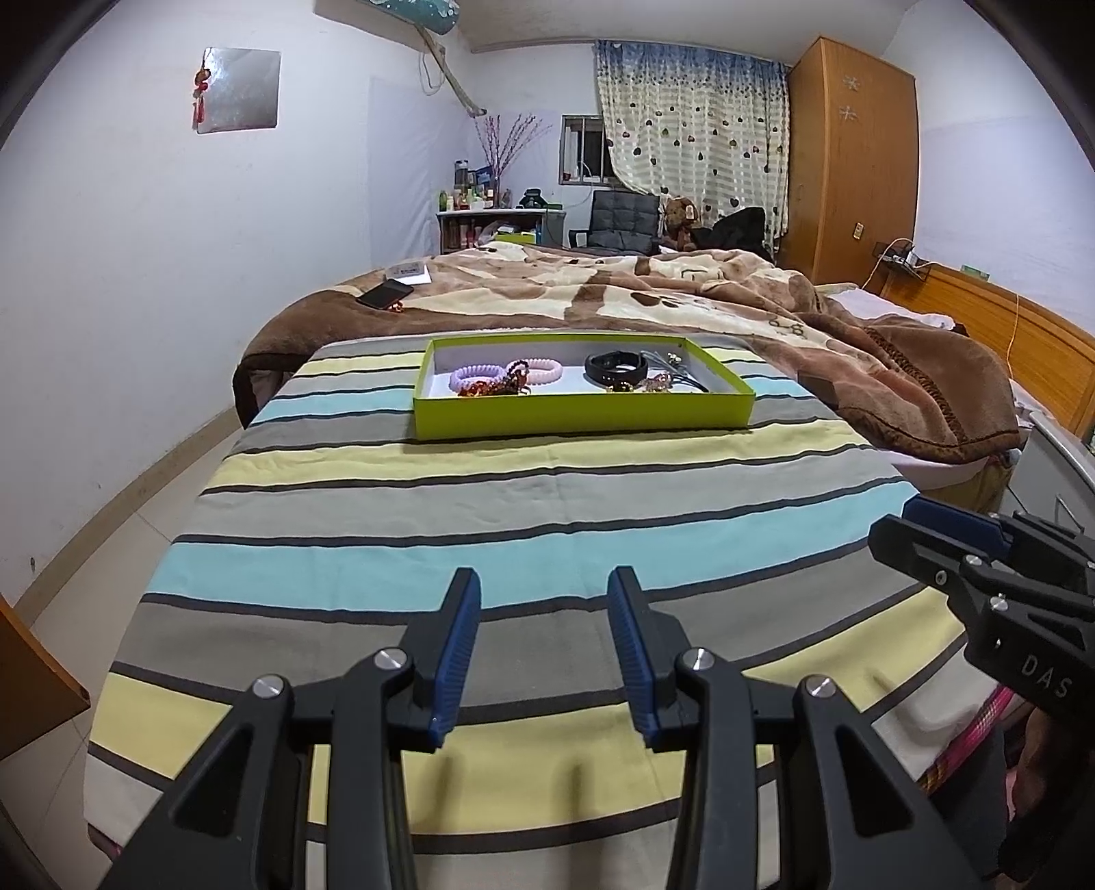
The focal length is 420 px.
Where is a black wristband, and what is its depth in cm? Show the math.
Pixel: (599, 369)
Edge pixels: (585, 370), (647, 370)
Size in the image = 647 - 585 = 62 px
Actual size ≈ 6.1 cm
Distance = focal length · actual size / size in the image = 420 · 6.1 / 62 = 41.3 cm
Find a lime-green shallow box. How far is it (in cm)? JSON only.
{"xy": [572, 403], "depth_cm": 30.3}
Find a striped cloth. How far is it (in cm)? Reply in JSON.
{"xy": [332, 526], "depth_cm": 22.4}
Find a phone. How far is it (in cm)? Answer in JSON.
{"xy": [389, 291], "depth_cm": 90.6}
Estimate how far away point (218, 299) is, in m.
1.09
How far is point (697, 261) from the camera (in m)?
1.36
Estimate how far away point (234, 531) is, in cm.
21.1
